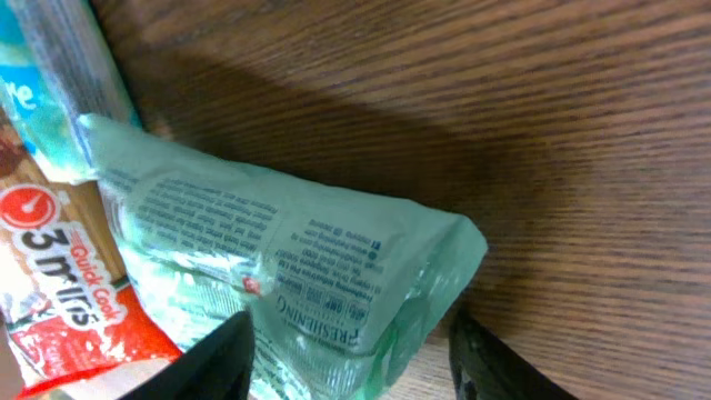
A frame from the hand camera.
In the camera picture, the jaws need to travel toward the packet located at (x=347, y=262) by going up.
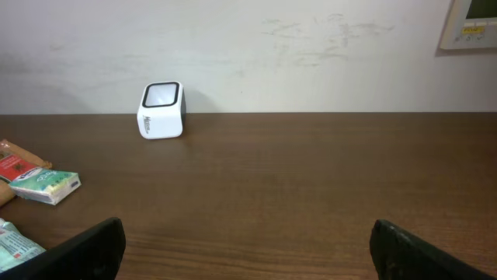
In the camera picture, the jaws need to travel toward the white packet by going down.
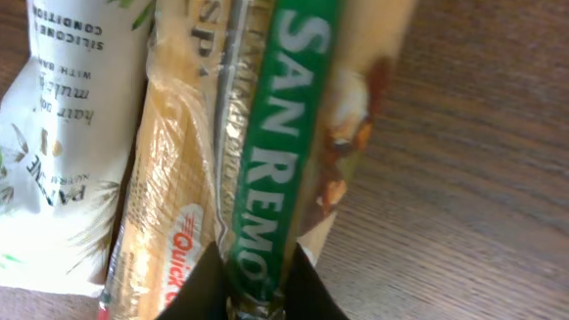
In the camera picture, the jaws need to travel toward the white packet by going up.
